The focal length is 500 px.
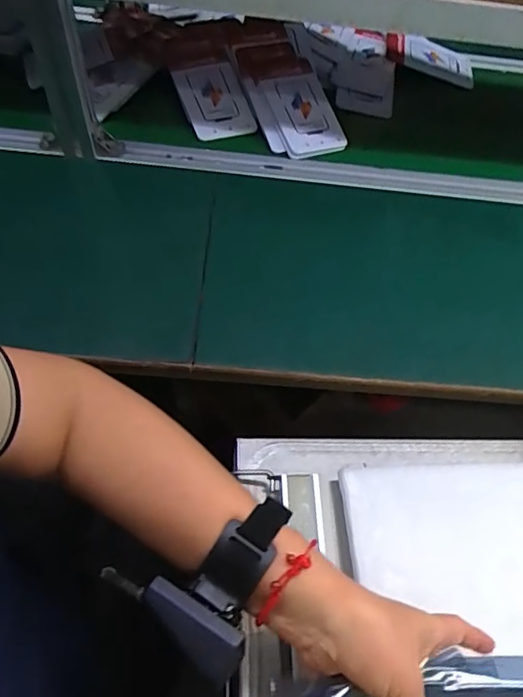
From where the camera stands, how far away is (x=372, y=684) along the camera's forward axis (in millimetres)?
284

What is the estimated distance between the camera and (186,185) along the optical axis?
2.100 ft

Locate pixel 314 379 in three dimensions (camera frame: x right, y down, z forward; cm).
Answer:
(5.5, 3.1, 51.0)

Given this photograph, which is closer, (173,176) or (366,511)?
(366,511)

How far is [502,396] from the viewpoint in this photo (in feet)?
1.722

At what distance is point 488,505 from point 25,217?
2.068 feet

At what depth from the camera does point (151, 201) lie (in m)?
0.644

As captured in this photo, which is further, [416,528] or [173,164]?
[173,164]

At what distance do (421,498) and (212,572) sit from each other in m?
0.216

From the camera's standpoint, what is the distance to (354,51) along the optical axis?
0.789 meters

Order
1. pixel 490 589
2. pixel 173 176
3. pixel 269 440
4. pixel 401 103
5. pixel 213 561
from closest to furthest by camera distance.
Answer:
1. pixel 213 561
2. pixel 490 589
3. pixel 269 440
4. pixel 173 176
5. pixel 401 103

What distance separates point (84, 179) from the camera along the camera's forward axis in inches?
25.10

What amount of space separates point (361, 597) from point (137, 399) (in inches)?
7.56

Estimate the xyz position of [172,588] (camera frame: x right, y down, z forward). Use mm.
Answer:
(-56, 151, 315)

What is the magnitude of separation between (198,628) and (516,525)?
11.68 inches

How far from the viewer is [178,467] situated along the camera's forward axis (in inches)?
12.61

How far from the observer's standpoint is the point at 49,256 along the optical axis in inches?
25.92

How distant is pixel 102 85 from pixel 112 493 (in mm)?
590

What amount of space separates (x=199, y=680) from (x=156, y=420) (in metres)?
0.403

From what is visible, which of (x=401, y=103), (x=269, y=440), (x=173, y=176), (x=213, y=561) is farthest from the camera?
(x=401, y=103)

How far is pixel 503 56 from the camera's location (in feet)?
2.714

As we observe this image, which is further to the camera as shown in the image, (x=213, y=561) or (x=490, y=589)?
(x=490, y=589)

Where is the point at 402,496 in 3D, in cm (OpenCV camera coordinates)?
(12.6, 13.2, 44.6)
